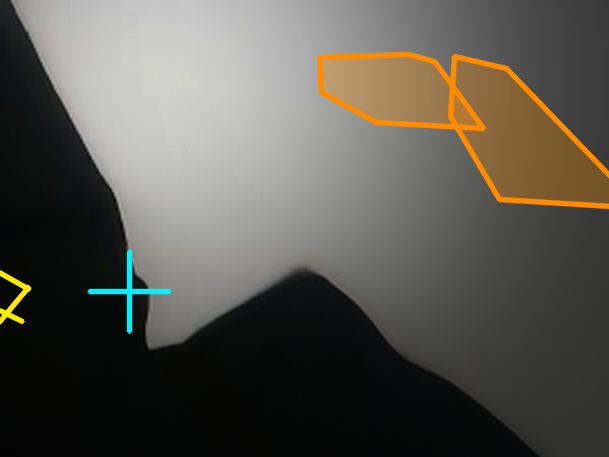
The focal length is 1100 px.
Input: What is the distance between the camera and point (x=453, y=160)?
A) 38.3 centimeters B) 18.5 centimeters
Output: A
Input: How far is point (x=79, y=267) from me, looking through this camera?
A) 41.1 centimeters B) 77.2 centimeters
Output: A
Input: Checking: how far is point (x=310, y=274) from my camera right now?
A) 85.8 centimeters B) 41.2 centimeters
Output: B
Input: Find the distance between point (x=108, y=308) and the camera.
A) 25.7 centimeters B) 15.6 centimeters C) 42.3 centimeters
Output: C
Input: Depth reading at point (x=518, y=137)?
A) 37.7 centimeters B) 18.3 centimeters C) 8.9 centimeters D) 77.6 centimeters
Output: A
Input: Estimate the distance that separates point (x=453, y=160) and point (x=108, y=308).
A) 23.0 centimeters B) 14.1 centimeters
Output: B
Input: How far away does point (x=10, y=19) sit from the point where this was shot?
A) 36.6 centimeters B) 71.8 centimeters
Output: A
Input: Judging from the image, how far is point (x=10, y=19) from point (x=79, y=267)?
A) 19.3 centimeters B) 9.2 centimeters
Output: B
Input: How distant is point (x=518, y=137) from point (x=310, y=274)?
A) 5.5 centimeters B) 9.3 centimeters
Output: B
